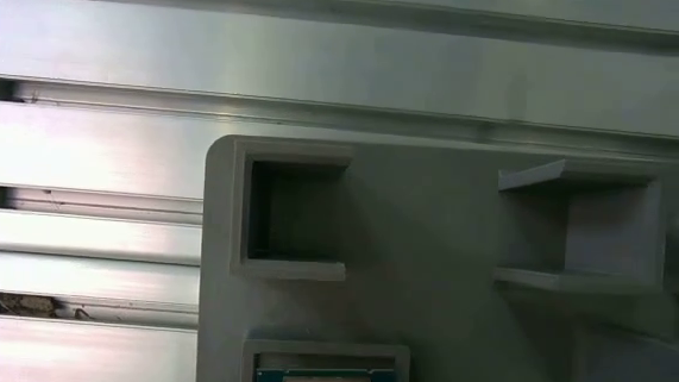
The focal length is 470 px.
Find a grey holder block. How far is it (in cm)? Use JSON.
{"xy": [582, 230], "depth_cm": 16.5}
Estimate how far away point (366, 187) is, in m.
0.171
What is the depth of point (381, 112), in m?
0.177
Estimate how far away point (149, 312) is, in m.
0.179
